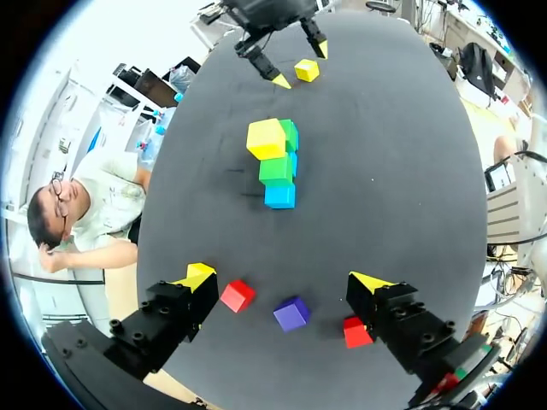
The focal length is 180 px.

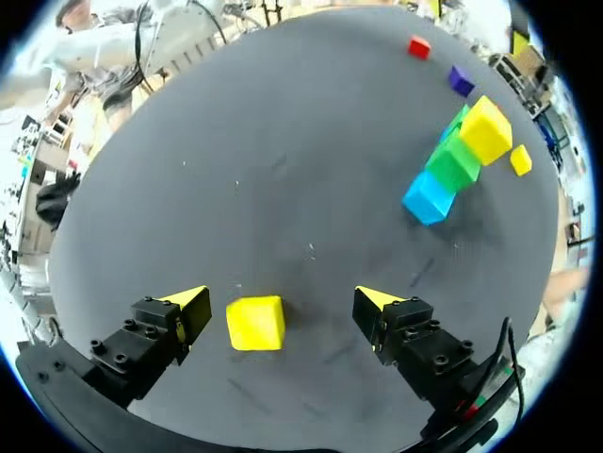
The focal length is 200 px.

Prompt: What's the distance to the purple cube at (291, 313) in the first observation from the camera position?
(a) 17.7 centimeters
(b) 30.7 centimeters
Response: a

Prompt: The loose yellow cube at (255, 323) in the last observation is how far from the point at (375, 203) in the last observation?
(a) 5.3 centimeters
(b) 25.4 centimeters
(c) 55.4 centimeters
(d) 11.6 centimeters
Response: d

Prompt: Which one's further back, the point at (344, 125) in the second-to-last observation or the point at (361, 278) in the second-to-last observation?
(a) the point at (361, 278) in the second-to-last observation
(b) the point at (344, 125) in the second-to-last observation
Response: b

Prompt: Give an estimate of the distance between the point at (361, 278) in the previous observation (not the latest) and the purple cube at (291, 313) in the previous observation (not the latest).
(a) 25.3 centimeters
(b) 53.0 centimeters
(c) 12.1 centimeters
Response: c

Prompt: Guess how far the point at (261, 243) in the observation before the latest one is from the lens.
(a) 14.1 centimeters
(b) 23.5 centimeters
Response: b

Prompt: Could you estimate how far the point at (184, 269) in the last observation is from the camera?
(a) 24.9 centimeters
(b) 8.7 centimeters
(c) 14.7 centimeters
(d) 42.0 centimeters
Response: c

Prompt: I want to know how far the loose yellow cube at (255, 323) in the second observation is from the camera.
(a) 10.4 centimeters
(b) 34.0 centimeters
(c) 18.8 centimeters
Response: a

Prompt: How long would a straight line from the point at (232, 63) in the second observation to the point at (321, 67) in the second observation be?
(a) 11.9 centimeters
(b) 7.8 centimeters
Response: a

